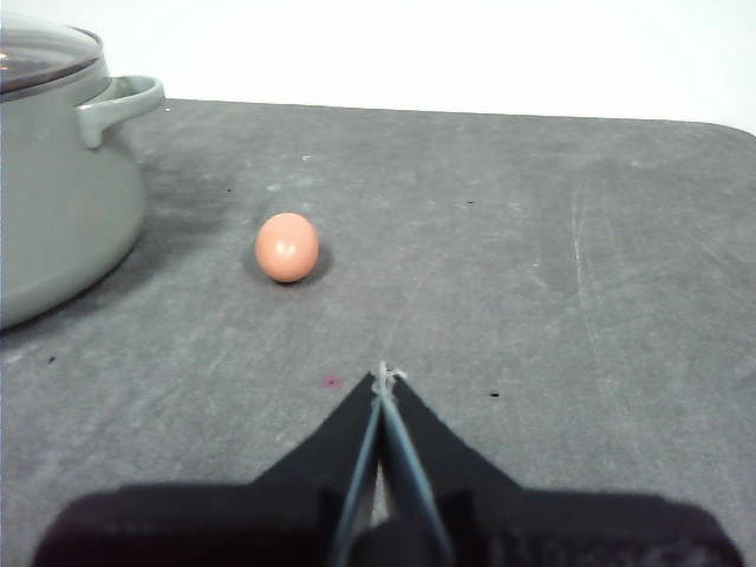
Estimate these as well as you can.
Estimate the true distance between the egg at (x=286, y=246) and the pot at (x=59, y=201). Use inches.
5.1
Let me know whether the egg exceeds 0.7 inches in width. Yes or no?
yes
So how far away from us is the egg in this picture? Use inches.
13.8
